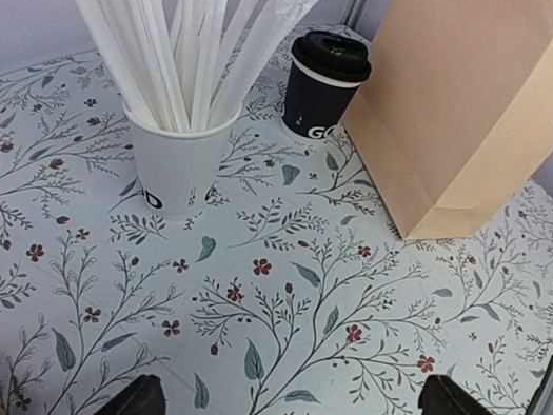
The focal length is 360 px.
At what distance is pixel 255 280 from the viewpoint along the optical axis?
29.3cm

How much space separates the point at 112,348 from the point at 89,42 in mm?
472

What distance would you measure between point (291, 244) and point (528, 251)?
1.119ft

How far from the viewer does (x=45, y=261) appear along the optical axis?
25.4 centimetres

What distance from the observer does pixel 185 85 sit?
0.234 metres

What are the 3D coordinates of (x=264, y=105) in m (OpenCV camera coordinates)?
(-0.016, -0.133, 0.457)

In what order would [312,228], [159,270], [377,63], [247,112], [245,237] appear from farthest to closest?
[247,112] > [377,63] > [312,228] > [245,237] > [159,270]

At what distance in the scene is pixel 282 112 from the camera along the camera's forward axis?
1.496 ft

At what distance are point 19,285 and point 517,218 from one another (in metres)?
0.604

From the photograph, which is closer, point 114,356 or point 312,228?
point 114,356

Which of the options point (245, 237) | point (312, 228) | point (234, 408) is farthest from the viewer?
point (312, 228)

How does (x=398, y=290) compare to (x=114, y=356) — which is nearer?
(x=114, y=356)

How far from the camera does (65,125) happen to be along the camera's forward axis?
0.354m

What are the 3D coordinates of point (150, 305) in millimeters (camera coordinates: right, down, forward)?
(-97, 75, 256)

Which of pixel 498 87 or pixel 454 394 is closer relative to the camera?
pixel 454 394

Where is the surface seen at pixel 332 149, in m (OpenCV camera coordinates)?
(0.068, -0.072, 0.431)

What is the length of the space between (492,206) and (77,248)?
40.9 centimetres

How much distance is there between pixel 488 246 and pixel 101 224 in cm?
42.8

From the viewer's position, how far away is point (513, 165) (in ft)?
0.952

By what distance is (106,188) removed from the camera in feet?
1.037

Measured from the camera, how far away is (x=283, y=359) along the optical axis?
10.00 inches

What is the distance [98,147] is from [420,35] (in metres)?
0.353

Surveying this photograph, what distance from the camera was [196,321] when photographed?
0.259 m
